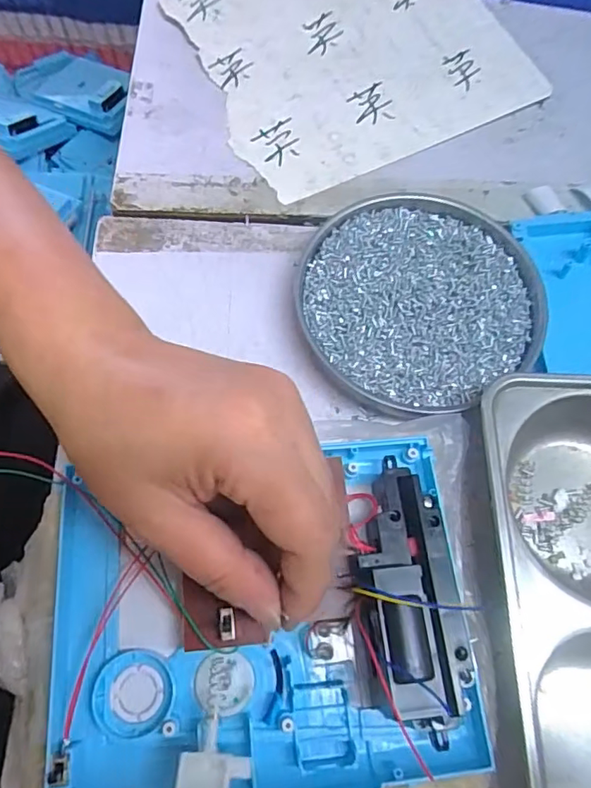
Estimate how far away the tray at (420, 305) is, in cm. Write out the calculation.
Opposite edges: (294, 302), (547, 302)
Actual size: about 14.4 cm
Size in pixels = 547 - 294 = 253 px
Focal length: about 540 px
Depth = focal length * actual size / size in pixels = 540 * 14.4 / 253 = 30.7 cm
